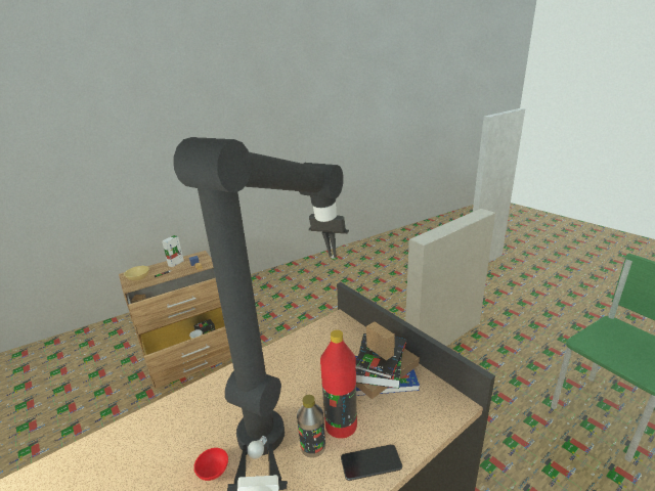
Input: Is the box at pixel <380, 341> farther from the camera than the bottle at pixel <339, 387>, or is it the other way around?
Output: the box
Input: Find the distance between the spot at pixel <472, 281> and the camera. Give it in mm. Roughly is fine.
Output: 2662 millimetres
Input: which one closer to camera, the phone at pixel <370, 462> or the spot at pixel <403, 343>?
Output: the phone at pixel <370, 462>
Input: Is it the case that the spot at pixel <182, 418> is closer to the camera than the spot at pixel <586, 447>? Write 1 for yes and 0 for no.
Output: 1
